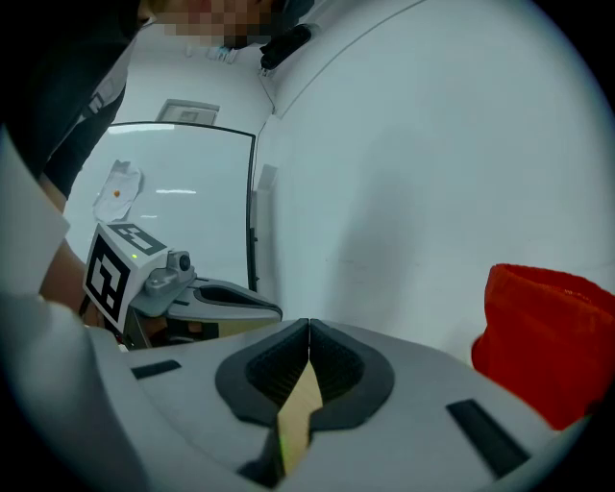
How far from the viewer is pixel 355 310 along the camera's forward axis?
462mm

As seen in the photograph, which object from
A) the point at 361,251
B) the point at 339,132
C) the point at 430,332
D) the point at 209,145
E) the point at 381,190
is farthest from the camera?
the point at 209,145

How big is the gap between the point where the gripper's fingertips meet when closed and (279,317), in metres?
0.04

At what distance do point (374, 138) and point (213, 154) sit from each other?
737 mm

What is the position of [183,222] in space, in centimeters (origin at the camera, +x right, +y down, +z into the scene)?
(-56.8, -10.8, 52.9)

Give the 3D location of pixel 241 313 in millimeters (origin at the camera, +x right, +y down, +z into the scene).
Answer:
(-62, 62, 119)

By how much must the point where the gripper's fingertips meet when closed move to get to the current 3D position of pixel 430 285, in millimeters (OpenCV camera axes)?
(300, 42, 177)

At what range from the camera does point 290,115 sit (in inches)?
32.45

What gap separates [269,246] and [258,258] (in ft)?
0.38

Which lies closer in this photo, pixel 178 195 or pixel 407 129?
pixel 407 129

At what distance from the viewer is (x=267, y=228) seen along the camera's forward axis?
101.6 cm

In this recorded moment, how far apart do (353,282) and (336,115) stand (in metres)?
0.70

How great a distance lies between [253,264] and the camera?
2.274ft

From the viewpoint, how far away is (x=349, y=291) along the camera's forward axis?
0.48m

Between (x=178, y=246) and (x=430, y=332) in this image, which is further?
(x=178, y=246)

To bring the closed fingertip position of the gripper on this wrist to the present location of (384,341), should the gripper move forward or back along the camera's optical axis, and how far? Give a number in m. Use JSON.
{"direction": "back", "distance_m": 0.040}

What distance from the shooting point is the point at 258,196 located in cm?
99.4

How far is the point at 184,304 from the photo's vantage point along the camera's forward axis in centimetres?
10.3

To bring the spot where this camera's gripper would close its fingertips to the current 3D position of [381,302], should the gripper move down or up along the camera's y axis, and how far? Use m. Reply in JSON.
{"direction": "down", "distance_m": 0.112}

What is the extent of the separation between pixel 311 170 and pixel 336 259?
436mm

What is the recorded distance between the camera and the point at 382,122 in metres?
0.35

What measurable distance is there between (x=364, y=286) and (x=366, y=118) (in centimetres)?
58.5

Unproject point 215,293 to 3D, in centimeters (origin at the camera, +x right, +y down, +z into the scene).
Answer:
(-10.9, 5.5, 14.8)

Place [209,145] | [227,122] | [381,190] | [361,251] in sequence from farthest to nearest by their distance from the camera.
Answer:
1. [227,122]
2. [209,145]
3. [361,251]
4. [381,190]

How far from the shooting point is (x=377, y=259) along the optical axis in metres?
0.40

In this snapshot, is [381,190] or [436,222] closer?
[436,222]

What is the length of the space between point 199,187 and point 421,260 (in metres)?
0.89
